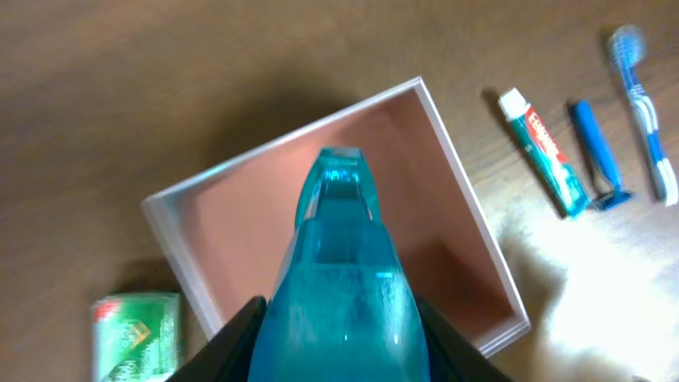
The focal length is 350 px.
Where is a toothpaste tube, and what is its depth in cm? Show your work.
Location: (550, 160)
Edges: (506, 92), (581, 210)
Size in the image = √((581 − 506)² + (210 − 92)²) = 140 px
Physical size ≈ 14.4 cm
Distance from the camera = focal length × physical size ÷ size in the image = 350 × 14.4 ÷ 140 = 36.0 cm
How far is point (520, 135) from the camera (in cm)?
33.8
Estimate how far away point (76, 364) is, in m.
0.282
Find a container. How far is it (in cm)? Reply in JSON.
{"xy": [220, 216], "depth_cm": 30.0}
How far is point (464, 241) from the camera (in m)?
0.286
